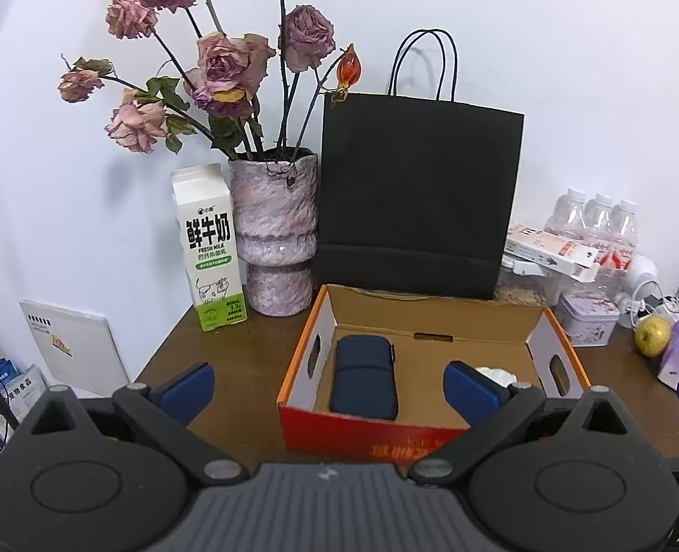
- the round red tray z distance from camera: round red tray not found
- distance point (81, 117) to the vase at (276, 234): 20 inches
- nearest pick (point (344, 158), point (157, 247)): point (344, 158)
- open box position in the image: (558, 340)
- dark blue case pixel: (363, 379)
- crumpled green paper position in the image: not in this picture
